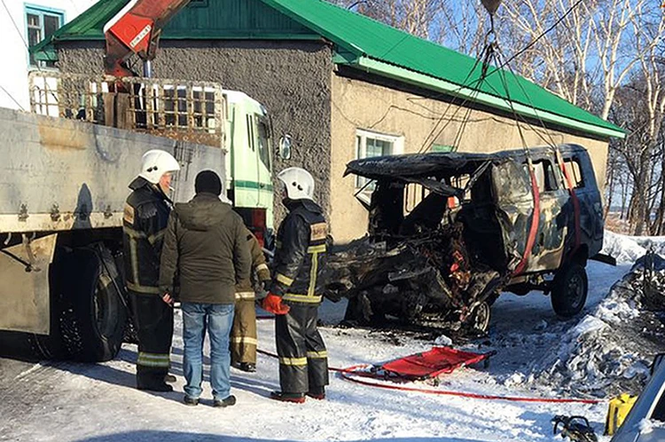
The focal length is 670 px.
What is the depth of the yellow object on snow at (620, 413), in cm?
445.7
